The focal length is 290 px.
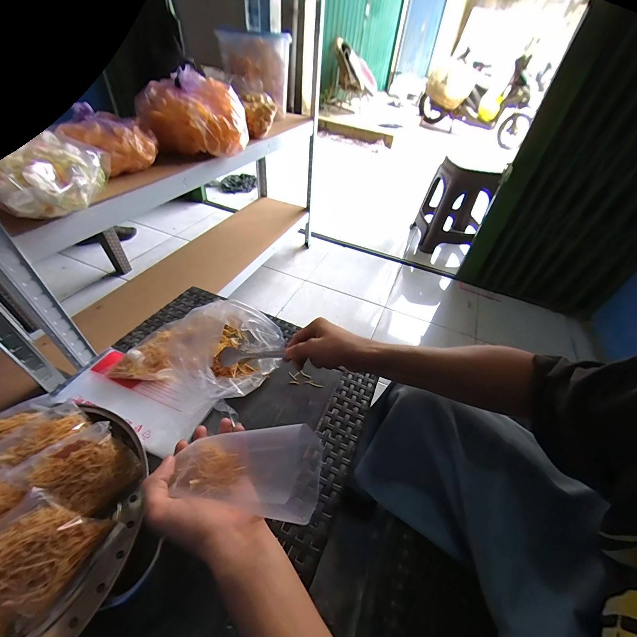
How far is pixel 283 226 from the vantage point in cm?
138.5

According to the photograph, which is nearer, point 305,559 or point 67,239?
point 305,559

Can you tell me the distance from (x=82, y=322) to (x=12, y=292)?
43.5 centimetres

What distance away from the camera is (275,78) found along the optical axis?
3.496 feet

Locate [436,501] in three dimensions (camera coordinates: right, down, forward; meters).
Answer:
(0.181, 0.280, 0.444)

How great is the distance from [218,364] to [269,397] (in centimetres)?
9.6

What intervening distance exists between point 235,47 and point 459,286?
1377mm

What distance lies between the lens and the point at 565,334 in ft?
4.696

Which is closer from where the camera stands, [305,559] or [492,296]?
[305,559]

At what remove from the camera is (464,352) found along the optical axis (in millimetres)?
369

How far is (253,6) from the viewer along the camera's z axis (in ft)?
3.662

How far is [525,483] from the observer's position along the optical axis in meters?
0.384

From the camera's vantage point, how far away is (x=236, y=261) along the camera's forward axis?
4.132 ft

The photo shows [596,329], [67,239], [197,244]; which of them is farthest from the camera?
[67,239]

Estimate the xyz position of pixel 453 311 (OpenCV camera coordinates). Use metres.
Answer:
(0.657, -0.035, 1.407)

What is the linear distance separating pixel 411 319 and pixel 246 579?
122.0 cm

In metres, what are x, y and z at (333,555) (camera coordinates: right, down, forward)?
(0.032, 0.518, 0.633)

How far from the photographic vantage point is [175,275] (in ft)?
3.655

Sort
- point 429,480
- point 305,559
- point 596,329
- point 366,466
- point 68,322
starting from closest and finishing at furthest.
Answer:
point 305,559 < point 429,480 < point 366,466 < point 68,322 < point 596,329

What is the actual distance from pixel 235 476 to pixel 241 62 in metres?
1.283

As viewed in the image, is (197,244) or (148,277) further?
(197,244)

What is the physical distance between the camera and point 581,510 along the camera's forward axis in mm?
359

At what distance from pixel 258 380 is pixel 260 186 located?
4.519ft
